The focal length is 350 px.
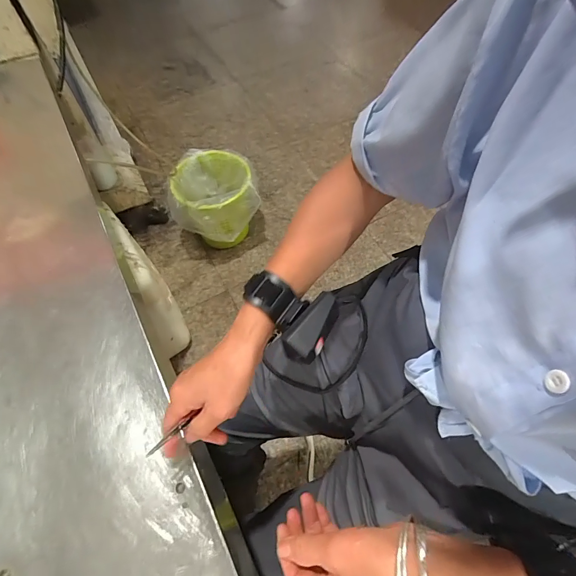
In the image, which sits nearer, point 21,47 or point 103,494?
point 103,494

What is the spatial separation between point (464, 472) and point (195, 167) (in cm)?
113.6

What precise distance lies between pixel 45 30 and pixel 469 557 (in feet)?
3.47

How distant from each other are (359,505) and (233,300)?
0.88m

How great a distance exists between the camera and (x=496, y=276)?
213mm

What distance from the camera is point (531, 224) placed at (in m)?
0.20

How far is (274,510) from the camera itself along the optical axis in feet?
1.75

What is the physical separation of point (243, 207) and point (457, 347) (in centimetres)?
98.6

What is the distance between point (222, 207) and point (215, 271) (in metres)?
0.27

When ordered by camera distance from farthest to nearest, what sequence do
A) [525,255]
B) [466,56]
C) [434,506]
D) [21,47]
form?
[21,47], [434,506], [466,56], [525,255]

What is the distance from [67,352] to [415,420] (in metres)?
0.42

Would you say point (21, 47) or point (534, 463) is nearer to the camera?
point (534, 463)

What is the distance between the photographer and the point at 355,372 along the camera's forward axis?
0.43 metres

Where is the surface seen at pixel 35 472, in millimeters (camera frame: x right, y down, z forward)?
(-269, 197, 377)

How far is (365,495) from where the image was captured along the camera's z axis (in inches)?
15.55

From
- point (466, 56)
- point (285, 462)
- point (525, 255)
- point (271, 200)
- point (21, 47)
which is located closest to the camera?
point (525, 255)

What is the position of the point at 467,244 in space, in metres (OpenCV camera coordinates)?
(0.114, -0.028, 0.224)

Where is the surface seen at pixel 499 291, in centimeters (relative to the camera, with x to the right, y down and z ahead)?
(12.8, 0.2, 21.4)

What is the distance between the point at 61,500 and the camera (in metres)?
0.36

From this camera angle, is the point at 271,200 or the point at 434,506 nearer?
the point at 434,506

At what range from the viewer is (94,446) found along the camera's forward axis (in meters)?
0.39

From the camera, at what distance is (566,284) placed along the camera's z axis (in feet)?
0.61

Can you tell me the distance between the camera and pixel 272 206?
139.3cm
